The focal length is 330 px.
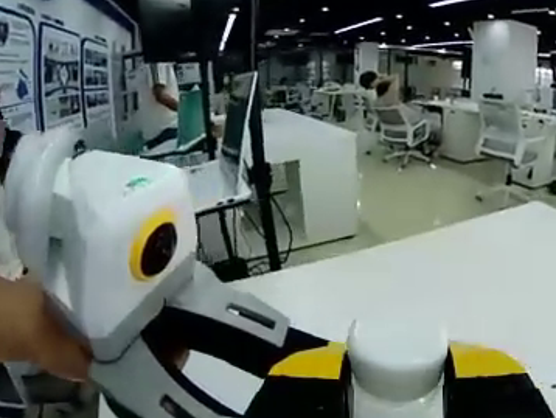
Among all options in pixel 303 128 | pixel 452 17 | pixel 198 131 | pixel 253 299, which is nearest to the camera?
pixel 253 299

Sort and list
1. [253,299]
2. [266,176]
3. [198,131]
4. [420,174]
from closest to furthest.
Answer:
[253,299]
[266,176]
[198,131]
[420,174]

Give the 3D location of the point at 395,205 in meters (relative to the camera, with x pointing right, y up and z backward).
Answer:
(1.061, 0.027, -2.850)

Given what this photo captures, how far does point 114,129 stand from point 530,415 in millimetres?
4703

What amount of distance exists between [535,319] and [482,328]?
10.1 cm

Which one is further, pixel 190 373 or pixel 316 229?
pixel 316 229

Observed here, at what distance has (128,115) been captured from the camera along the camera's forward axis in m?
4.223

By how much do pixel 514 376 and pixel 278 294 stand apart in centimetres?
55.7

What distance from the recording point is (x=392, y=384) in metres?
0.084

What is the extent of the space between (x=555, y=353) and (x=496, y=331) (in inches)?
4.18

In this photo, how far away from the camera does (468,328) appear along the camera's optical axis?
429 mm

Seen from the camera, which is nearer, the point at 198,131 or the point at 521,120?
the point at 198,131

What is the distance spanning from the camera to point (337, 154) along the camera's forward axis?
7.136 feet

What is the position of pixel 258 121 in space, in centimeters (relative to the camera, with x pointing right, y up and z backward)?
(-5.6, 21.3, -80.7)

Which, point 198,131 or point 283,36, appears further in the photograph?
point 283,36

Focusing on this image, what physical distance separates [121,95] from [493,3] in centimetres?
597.4

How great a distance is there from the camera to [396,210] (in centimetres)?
276.2

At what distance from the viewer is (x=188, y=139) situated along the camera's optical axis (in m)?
1.499

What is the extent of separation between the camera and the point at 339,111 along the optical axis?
5.082 meters

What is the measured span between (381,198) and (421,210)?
476mm

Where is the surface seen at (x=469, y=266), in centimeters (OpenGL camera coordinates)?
(38.3, -12.3, -58.0)

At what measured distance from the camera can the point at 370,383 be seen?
0.290ft

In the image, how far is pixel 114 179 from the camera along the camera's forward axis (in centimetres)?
10.9
